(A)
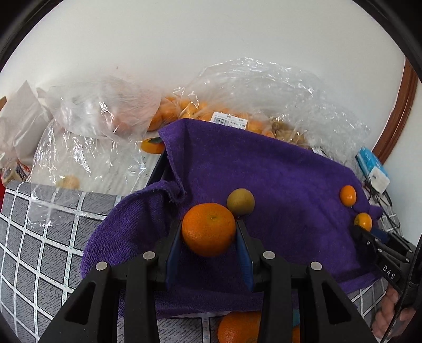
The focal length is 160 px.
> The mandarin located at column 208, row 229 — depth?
9.9 cm
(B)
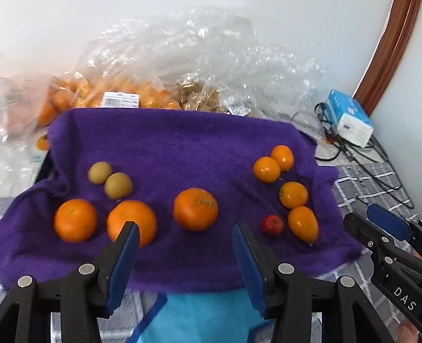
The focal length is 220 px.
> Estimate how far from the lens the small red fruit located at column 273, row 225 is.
21.2 cm
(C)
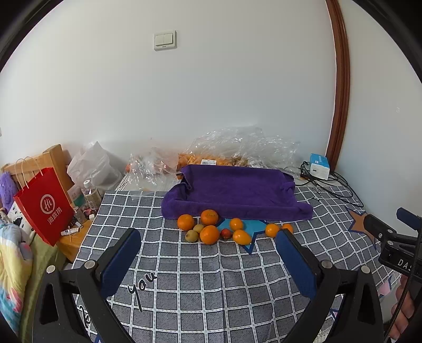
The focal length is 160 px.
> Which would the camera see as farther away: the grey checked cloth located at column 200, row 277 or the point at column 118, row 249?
the grey checked cloth located at column 200, row 277
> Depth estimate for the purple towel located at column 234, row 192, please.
48.3 cm
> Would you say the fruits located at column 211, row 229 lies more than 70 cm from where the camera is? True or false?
false
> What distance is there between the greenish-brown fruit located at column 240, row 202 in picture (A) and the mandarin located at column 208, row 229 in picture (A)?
5.7 cm
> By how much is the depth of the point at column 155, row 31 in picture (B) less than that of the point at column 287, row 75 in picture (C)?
22.6 cm
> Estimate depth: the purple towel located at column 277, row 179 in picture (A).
20.8 cm
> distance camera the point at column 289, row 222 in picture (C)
37.7 cm
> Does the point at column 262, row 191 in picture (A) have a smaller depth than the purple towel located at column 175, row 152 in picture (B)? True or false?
true
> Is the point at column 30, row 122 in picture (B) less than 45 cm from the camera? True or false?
true
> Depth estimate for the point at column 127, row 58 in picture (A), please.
23.0 cm
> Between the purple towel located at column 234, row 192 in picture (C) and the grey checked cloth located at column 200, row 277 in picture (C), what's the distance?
28.1 cm
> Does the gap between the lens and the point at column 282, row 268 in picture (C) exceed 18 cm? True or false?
true
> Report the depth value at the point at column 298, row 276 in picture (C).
6.9 cm
